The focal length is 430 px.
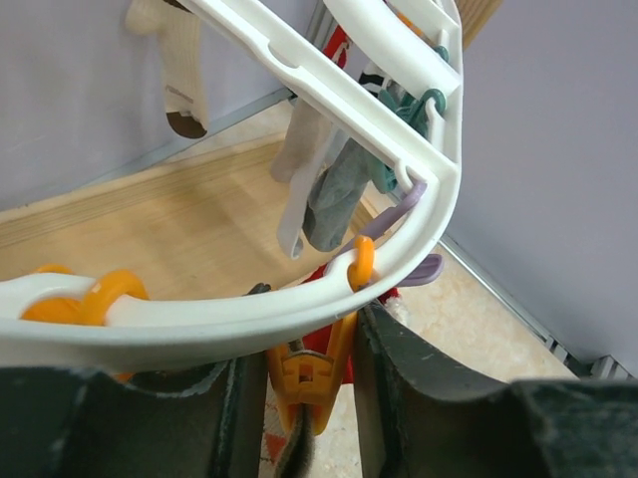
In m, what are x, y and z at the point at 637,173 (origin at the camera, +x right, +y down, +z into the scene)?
(0.411, -0.084, 0.558)

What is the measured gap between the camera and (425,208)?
0.136m

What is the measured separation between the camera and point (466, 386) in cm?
6.5

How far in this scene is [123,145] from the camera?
0.597 m

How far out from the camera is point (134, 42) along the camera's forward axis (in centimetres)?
49.1

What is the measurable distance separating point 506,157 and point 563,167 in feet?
0.262

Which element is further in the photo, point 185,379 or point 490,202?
point 490,202

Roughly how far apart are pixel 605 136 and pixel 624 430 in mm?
649

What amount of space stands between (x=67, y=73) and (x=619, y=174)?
2.256 feet

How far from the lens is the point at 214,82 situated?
0.654 meters

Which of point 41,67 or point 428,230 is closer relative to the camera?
point 428,230

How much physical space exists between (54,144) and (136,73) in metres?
0.132

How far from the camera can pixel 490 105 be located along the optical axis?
2.074ft

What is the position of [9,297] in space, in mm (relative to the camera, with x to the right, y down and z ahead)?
(-62, 12, 84)

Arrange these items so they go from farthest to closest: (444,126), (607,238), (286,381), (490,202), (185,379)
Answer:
(490,202) > (607,238) > (444,126) > (286,381) > (185,379)

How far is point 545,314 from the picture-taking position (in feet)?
2.441

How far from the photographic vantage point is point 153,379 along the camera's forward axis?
0.071 m

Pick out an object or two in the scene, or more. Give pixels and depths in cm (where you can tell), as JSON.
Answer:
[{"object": "hanger", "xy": [179, 334]}, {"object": "orange clip", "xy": [309, 373], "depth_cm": 11.7}]
